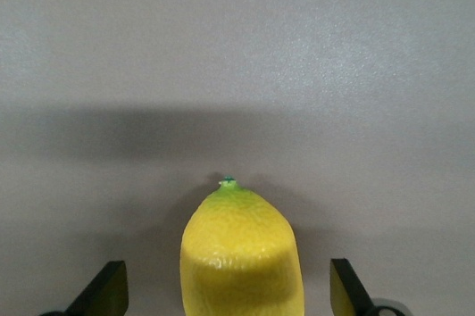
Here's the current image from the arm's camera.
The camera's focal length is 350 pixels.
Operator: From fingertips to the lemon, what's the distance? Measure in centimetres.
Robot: I'd put it at 1.4 centimeters.
